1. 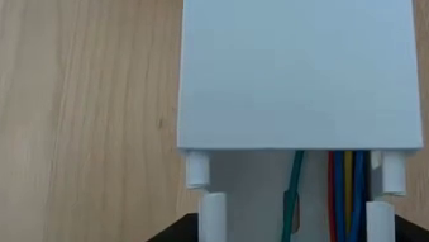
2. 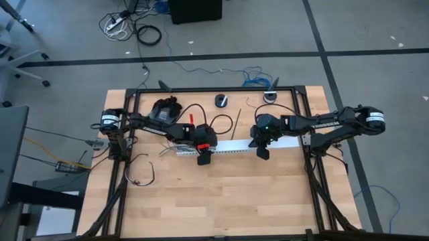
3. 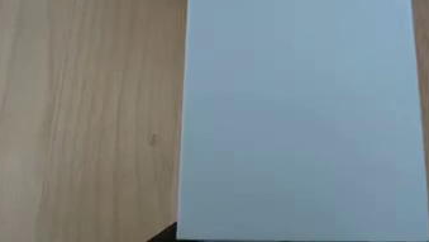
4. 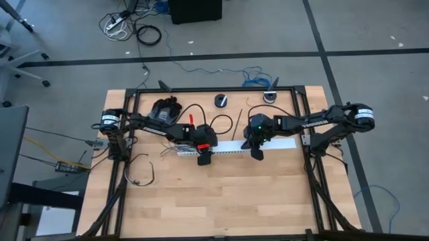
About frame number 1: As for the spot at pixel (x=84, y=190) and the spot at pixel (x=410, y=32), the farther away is the spot at pixel (x=84, y=190).
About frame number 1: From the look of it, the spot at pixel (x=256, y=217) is 113 millimeters from the camera.
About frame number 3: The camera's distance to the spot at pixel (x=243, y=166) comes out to 82 millimeters.
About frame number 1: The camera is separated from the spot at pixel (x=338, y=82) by 84 millimeters.
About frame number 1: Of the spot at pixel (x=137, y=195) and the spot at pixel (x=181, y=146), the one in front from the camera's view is the spot at pixel (x=181, y=146).
